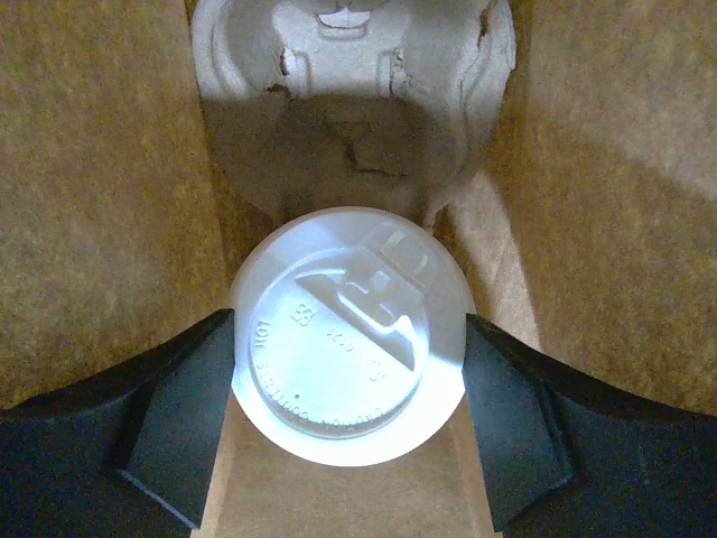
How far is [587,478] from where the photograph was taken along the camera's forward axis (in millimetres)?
69

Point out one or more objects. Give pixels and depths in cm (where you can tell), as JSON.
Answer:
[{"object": "moulded cup carrier", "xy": [347, 101]}, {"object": "white lidded coffee cup", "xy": [350, 336], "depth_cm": 14.1}]

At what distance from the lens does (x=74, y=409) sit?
2.64 inches

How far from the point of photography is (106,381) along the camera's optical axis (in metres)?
0.09

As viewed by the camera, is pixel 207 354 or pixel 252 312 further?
pixel 252 312

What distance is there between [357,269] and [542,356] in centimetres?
5.9

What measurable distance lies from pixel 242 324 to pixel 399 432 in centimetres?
6.1

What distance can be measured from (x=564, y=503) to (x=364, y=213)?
9.3 cm

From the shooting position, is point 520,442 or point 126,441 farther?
point 520,442

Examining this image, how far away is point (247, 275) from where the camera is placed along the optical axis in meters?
0.14

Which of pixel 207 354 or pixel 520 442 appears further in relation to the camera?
pixel 207 354

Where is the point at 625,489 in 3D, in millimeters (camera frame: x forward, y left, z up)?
(61, -37, -31)

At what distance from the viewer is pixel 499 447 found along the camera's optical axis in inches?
4.31

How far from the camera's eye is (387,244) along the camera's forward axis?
0.14 m

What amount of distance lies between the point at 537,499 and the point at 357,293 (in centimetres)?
7.3

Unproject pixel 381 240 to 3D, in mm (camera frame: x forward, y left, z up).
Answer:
(138, -8, 8)

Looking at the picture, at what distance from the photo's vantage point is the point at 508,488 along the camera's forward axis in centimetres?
10.4

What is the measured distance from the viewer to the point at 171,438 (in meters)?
0.10
